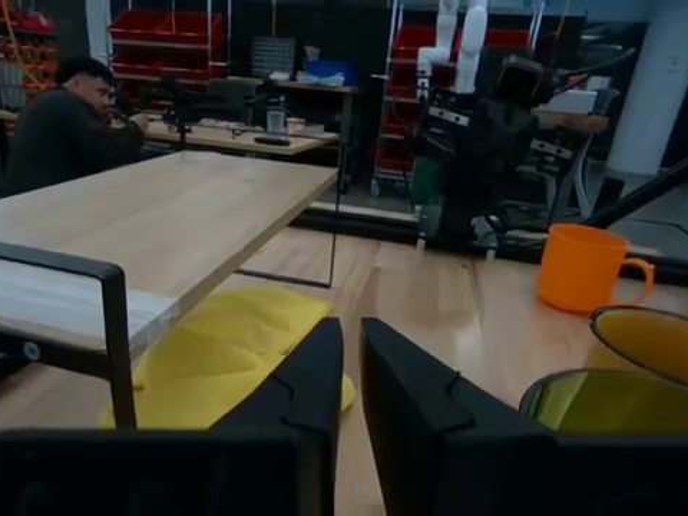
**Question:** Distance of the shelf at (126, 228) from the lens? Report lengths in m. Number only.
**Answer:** 0.287

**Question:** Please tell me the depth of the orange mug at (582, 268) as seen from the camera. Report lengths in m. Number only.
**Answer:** 0.565

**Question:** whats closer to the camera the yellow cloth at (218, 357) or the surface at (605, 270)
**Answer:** yellow cloth at (218, 357)

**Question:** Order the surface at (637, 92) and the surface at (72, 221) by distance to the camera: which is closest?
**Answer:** surface at (72, 221)

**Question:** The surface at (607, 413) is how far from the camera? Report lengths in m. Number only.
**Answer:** 0.302

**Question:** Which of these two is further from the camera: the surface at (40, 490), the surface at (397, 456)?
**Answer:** surface at (397, 456)

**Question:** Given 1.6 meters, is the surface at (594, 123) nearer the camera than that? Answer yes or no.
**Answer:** no

